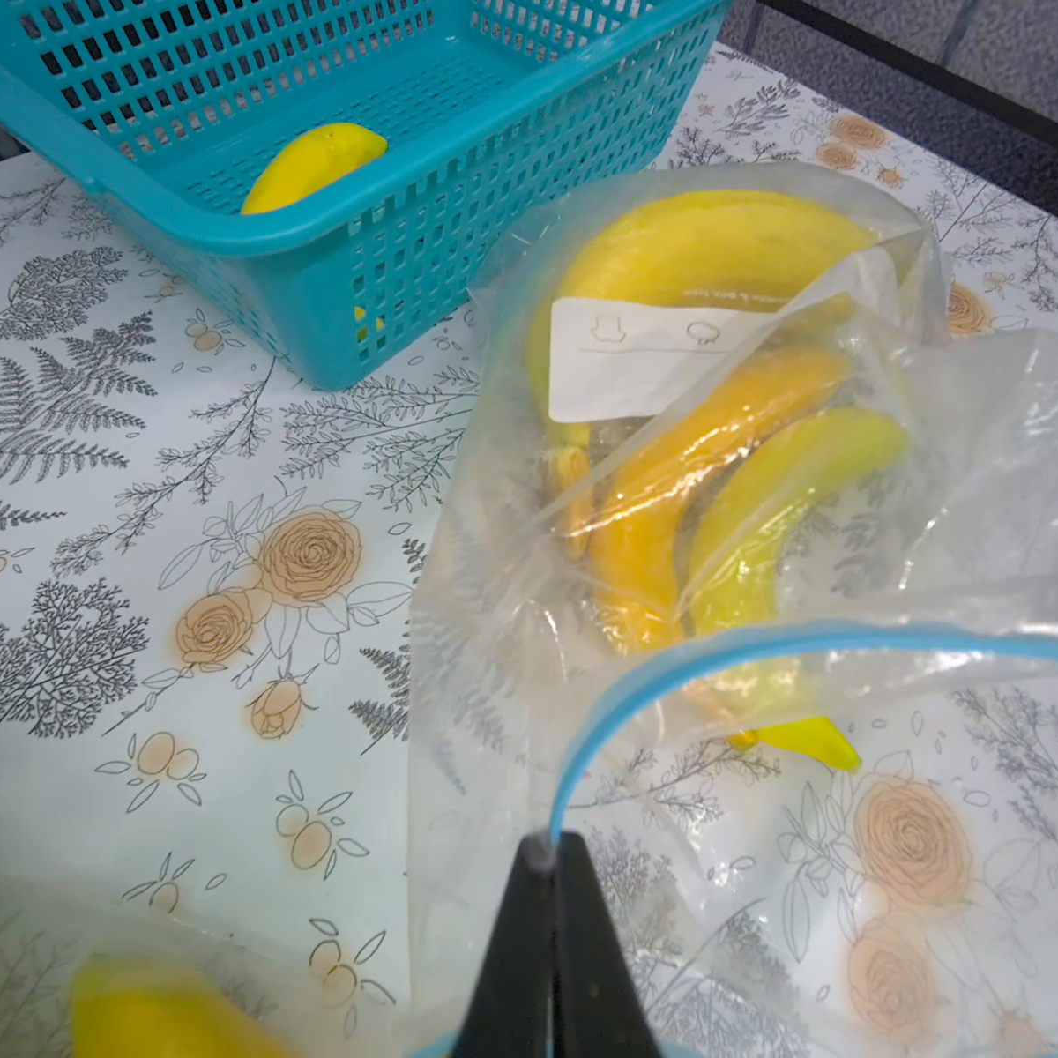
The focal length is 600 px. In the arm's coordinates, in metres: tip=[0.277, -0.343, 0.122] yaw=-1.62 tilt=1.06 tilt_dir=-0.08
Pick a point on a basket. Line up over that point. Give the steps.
Basket: at (518, 100)
Where the gripper would land: (521, 904)
Error right in the picture ≈ -0.009 m
Error up in the picture ≈ 0.228 m
Picture right, in the arm's axes = (cos(yaw), sin(yaw)) = (cos(-1.62), sin(-1.62)) = (-0.049, -0.999)
Picture up, in the arm's axes = (-sin(yaw), cos(yaw)) = (0.999, -0.049)
Move = error right × picture right + error up × picture up = -0.009 × (-0.049, -0.999) + 0.228 × (0.999, -0.049) = (0.228, -0.002) m
Goal = tip + move = (0.277, -0.343) + (0.228, -0.002) = (0.505, -0.345) m
Length of the move = √(0.228² + (-0.002)²) = 0.228 m
Lined up already (within 0.02 m)? 0.228 ≥ 0.02, so no
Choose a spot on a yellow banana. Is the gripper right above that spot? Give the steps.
Yellow banana: at (331, 152)
Where the gripper would land: (521, 904)
Error right in the picture ≈ -0.105 m
Error up in the picture ≈ 0.307 m
Picture right, in the arm's axes = (cos(yaw), sin(yaw)) = (cos(-1.62), sin(-1.62)) = (-0.049, -0.999)
Picture up, in the arm's axes = (-sin(yaw), cos(yaw)) = (0.999, -0.049)
Move = error right × picture right + error up × picture up = -0.105 × (-0.049, -0.999) + 0.307 × (0.999, -0.049) = (0.312, 0.090) m
Goal = tip + move = (0.277, -0.343) + (0.312, 0.090) = (0.589, -0.253) m
Length of the move = √(0.312² + 0.090²) = 0.325 m
Lined up (within 0.02 m)? 0.325 ≥ 0.02, so no
